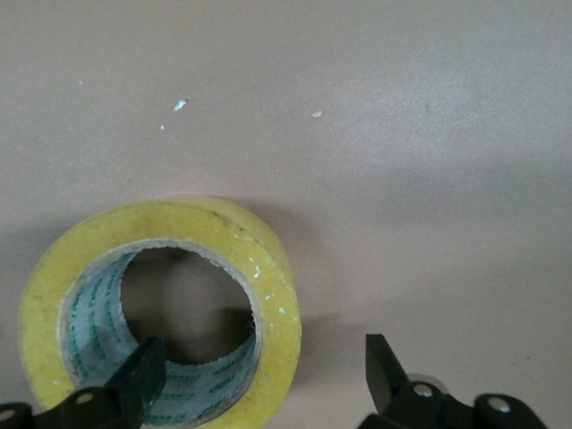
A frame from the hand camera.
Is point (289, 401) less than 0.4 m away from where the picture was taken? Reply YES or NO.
YES
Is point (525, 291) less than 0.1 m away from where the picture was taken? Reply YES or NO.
NO
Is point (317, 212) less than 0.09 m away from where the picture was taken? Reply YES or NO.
NO
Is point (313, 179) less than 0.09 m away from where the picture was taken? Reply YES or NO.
NO
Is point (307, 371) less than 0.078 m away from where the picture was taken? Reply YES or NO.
NO
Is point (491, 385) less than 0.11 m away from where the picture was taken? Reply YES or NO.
NO
